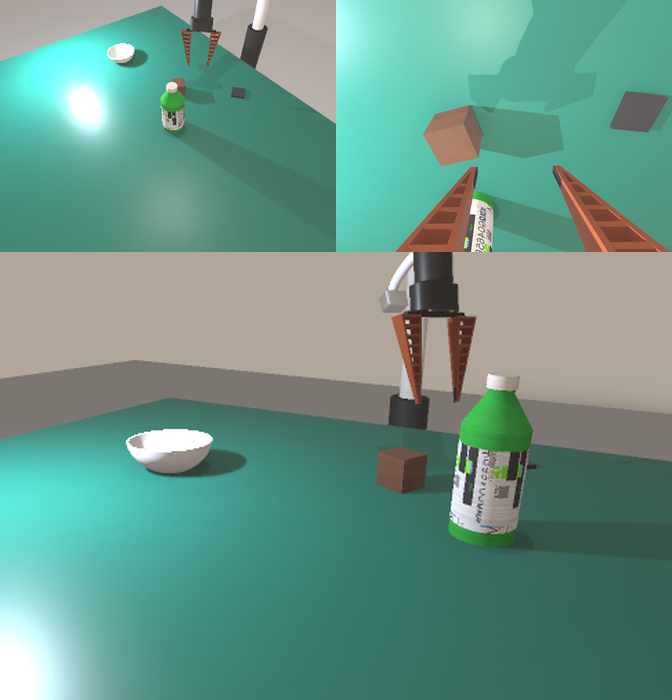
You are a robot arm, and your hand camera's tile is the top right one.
[request] Along the viewing direction, how far away is the bottle at (479,232)? Tell me briefly.
[reply] About 262 mm.
[request] How far does the camera sit from the cube at (454,136)? Tell me briefly.
[reply] Depth: 206 mm.
[request] please estimate depth for the tile at (638,111)
Tell me briefly.
[reply] Depth: 237 mm.
[request] Based on this photo, what's the distance between the spot at (605,16) and the cube at (454,136)? Tell me briefly.
[reply] Roughly 186 mm.
[request] How far apart are the spot at (417,199) and the bottle at (479,232) in real space, point to point? Tell me briefly.
[reply] Around 125 mm.
[request] Work out whether the spot at (578,136) or the spot at (417,199) is the more distant one. Answer in a sentence.
[reply] The spot at (417,199) is the farther one.
[request] Depth reading at the spot at (576,23)? Answer in a sentence.
[reply] I'd estimate 195 mm.
[request] Which one is deeper in the image, the spot at (605,16) or the spot at (550,185)? Answer in a sentence.
[reply] My answer is the spot at (550,185).
